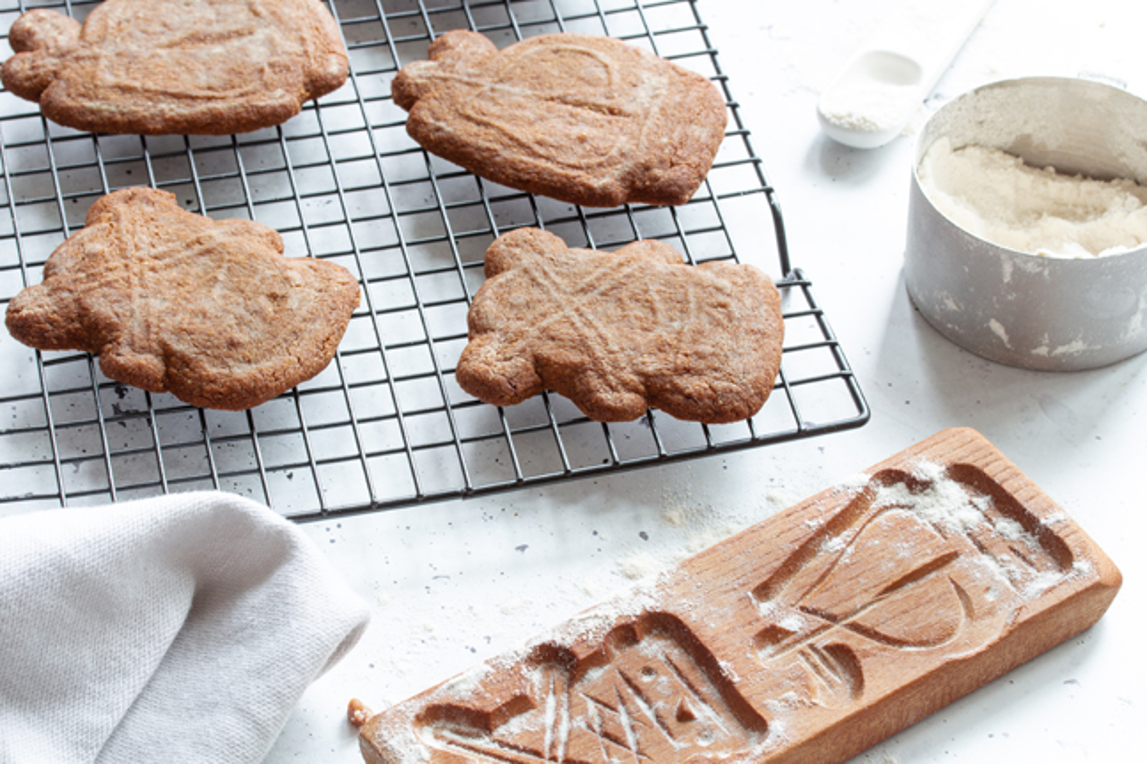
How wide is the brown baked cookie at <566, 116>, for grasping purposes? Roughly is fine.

About 46 millimetres

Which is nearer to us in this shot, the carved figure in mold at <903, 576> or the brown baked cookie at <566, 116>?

The carved figure in mold

